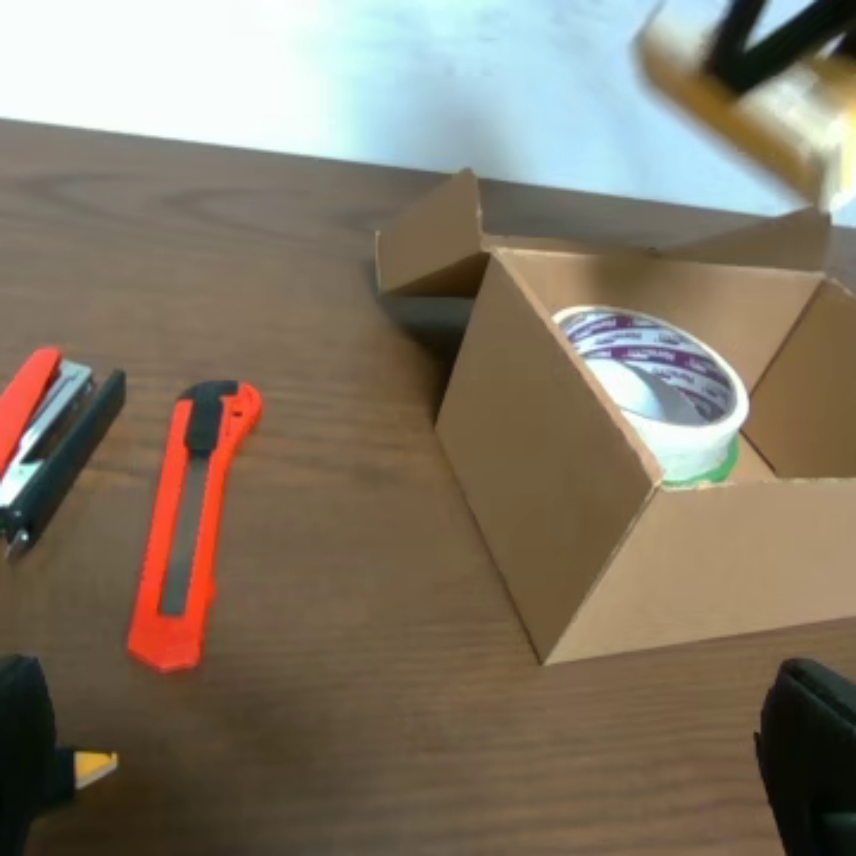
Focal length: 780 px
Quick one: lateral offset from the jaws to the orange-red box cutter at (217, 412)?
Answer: Left by 3.2 in
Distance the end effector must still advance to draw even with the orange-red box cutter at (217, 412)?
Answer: 9.3 in
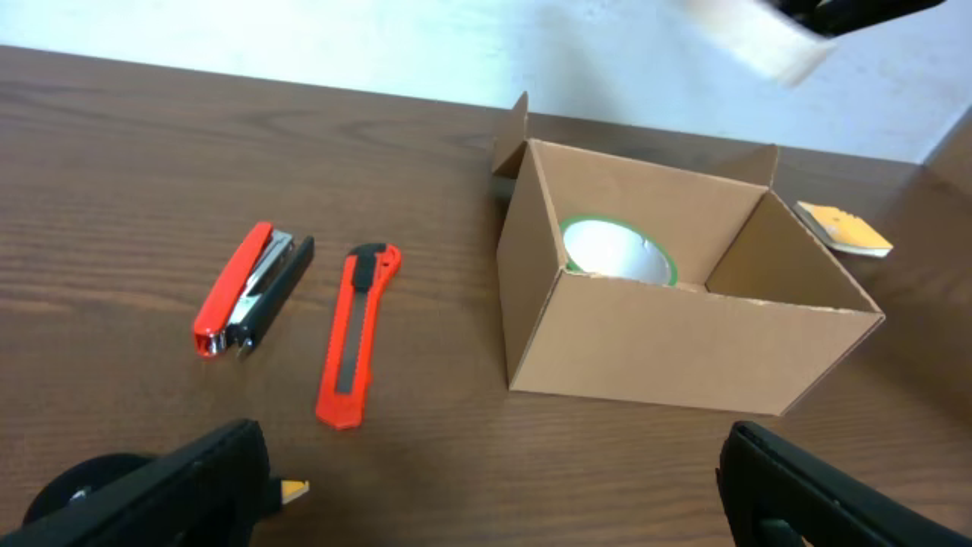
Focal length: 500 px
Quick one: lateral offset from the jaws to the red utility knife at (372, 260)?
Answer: Left by 3.2 in
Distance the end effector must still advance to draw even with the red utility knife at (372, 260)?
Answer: 9.4 in
